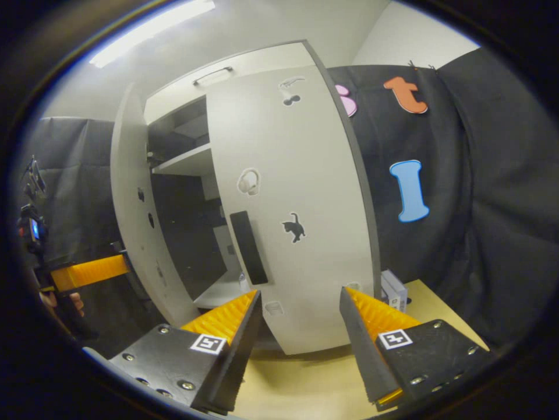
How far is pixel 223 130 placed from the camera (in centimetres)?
34.7

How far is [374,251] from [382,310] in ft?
0.849

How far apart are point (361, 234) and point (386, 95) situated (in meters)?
0.780

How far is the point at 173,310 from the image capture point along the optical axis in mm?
366

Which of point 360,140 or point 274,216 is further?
point 360,140

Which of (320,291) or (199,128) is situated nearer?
(320,291)

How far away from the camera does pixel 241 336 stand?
7.7 cm

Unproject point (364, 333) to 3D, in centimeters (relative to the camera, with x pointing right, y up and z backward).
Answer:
(4.2, -7.3, -7.0)

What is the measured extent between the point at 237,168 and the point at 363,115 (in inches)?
25.73

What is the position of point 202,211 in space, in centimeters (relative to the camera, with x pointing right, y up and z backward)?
(-29.4, -0.5, -66.8)

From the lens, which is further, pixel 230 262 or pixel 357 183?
pixel 230 262

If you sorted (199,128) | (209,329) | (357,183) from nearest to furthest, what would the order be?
(209,329), (357,183), (199,128)

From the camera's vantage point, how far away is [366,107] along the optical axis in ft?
2.110

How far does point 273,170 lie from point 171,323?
487 millimetres

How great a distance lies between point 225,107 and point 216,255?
578 millimetres

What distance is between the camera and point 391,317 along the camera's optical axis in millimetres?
78

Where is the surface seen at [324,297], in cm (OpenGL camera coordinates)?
(8.9, -20.5, -34.1)

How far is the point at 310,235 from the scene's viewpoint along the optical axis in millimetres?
334

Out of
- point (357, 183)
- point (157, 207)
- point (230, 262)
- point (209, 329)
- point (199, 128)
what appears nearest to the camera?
point (209, 329)

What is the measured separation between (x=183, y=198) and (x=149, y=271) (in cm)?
30.5

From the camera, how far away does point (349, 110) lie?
67.1 centimetres

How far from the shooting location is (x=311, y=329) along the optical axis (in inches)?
14.04

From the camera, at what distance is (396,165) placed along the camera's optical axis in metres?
0.649
